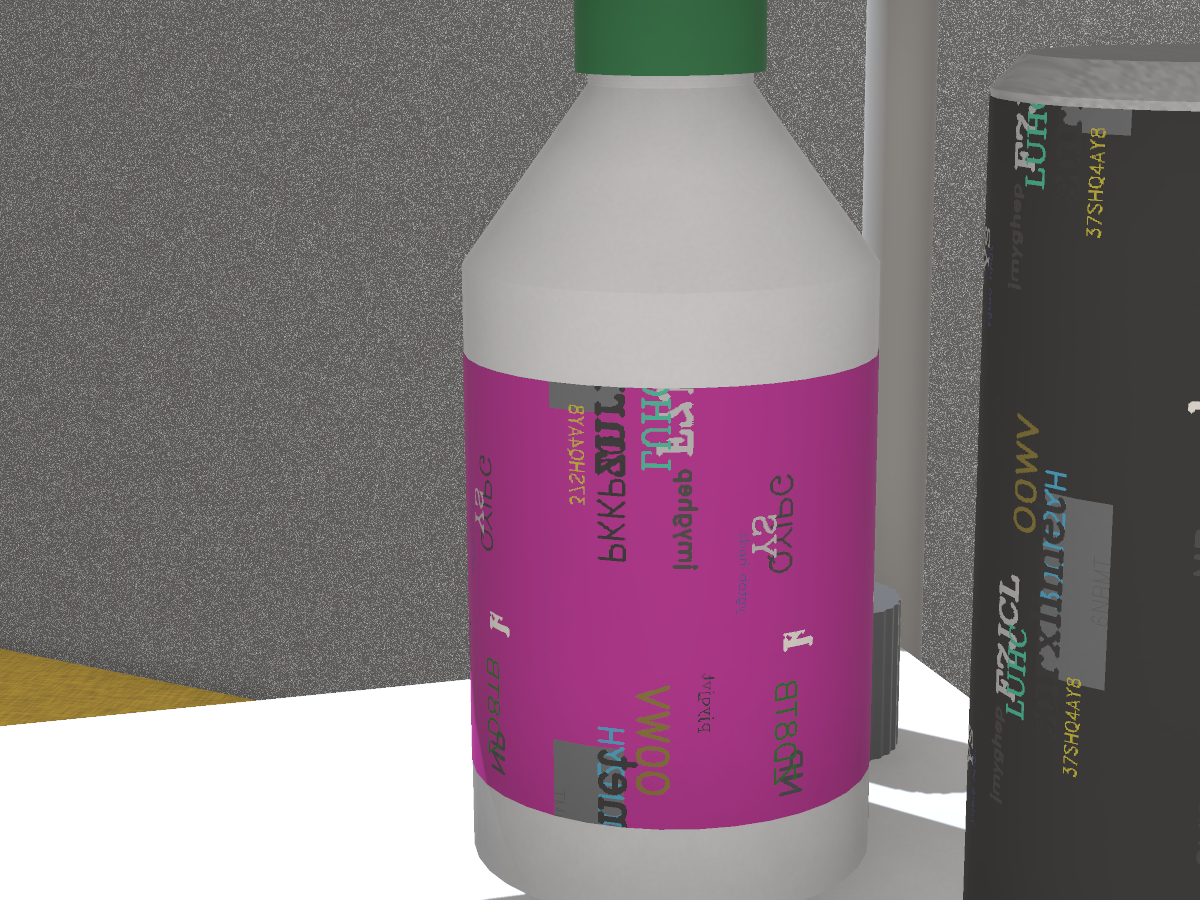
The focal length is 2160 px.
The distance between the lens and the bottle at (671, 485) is 31.8 cm.
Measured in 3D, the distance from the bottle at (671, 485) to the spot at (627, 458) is 0.8 cm.
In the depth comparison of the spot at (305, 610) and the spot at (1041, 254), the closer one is the spot at (1041, 254).
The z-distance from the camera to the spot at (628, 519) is 32.0 cm.
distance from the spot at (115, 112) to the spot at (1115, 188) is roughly 327.2 cm
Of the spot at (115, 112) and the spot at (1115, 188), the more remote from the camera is the spot at (115, 112).
